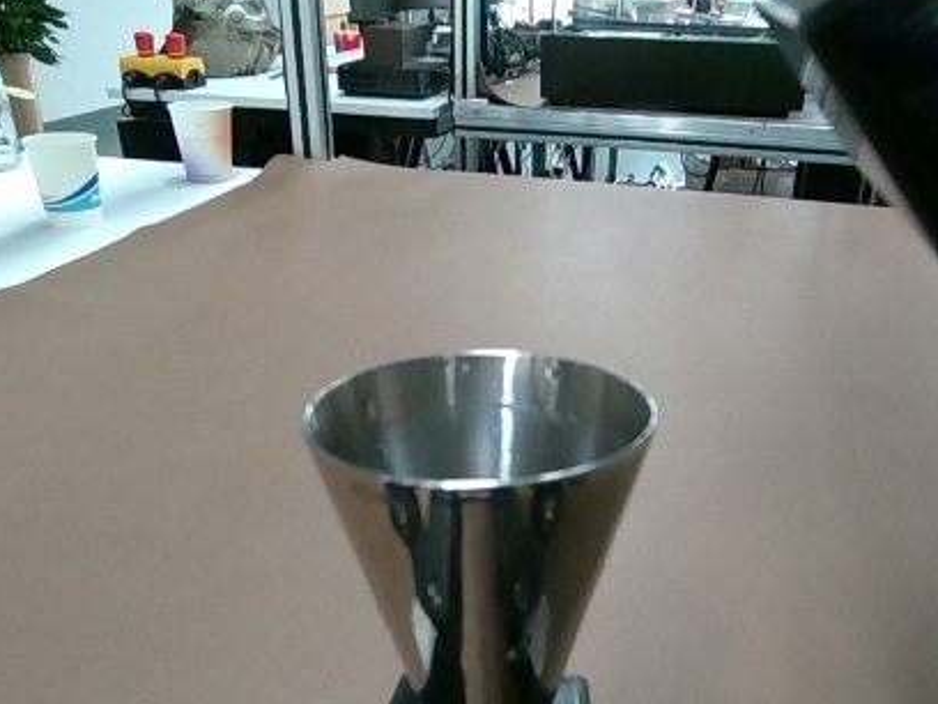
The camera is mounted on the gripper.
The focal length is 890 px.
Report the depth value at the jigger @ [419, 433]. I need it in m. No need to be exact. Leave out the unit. 0.13
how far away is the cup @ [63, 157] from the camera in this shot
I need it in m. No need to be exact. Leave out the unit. 0.88
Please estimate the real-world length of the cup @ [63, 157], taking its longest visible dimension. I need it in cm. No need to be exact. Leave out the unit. 9
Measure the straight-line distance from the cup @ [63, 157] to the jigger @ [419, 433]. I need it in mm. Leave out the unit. 921
